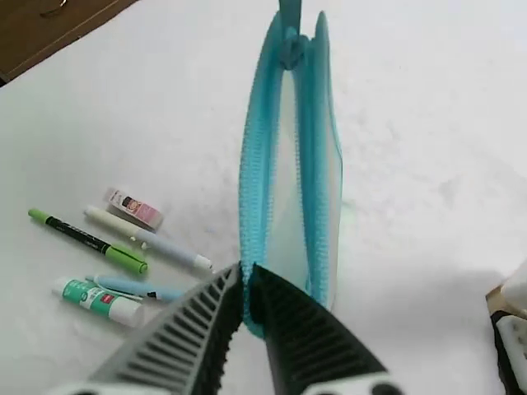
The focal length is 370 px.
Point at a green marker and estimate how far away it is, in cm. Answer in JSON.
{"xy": [116, 253], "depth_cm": 31.7}
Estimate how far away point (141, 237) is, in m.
0.324
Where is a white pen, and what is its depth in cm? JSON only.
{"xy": [123, 226], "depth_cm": 32.7}
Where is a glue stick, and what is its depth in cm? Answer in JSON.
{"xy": [119, 309], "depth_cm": 29.8}
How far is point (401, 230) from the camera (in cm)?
30.9
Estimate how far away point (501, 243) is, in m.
0.302
